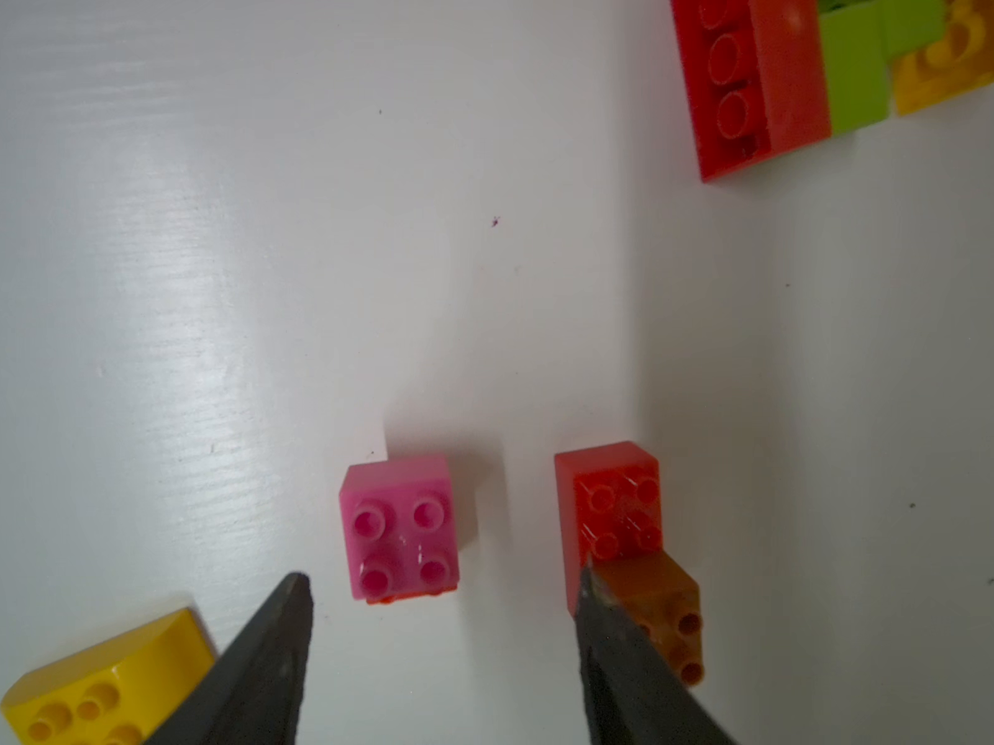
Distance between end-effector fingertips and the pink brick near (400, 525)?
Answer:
Something like 2.8 centimetres.
